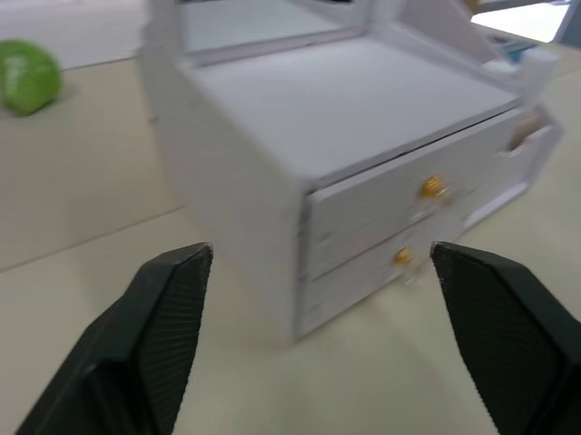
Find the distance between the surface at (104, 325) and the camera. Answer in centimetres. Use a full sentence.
From where the picture was taken, the surface at (104, 325) is about 6.1 centimetres away.
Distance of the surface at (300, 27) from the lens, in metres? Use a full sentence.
The camera sees the surface at (300, 27) at a depth of 0.234 metres.
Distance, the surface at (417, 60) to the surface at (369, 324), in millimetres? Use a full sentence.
The vector from the surface at (417, 60) to the surface at (369, 324) has a length of 177 millimetres.
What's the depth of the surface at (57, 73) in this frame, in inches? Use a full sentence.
Along the camera's viewing axis, the surface at (57, 73) is 16.2 inches out.
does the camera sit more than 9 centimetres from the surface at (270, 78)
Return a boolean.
True
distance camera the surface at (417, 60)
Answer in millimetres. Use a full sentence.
Measured from the camera, the surface at (417, 60) is 239 millimetres away.
